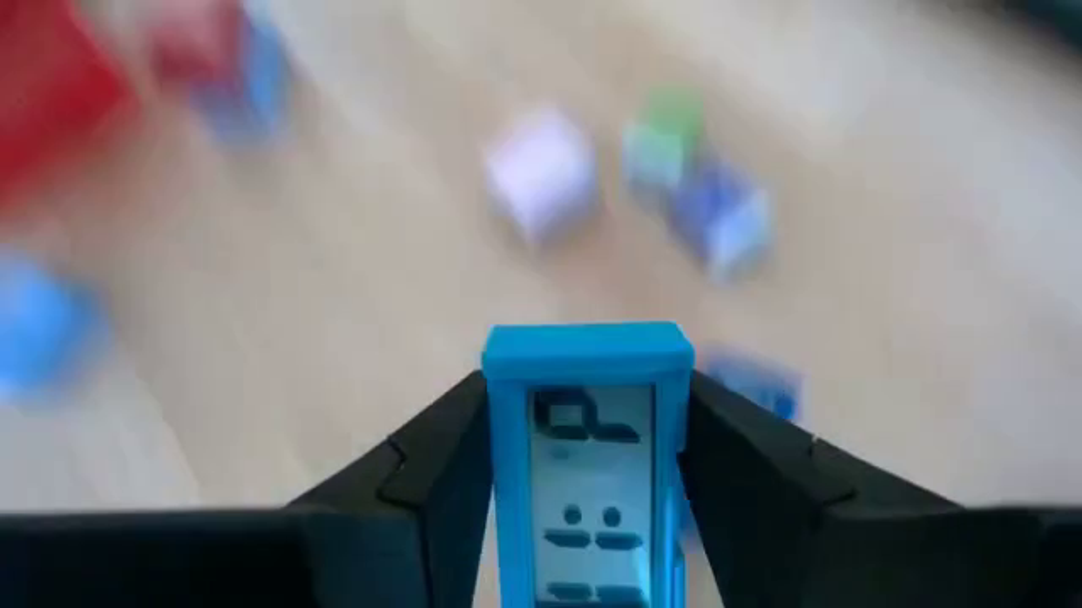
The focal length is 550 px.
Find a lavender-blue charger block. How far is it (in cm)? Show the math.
Position in the image: (719, 208)
Endpoints: (685, 182), (759, 256)
Size in pixels = √((759 - 685)² + (256 - 182)²) = 105 px
Physical size ≈ 4.5 cm
Depth = focal length · physical size / size in pixels = 550 · 4.5 / 105 = 23.6 cm
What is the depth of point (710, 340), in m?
0.243
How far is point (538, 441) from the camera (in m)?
0.095
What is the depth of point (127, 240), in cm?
32.6
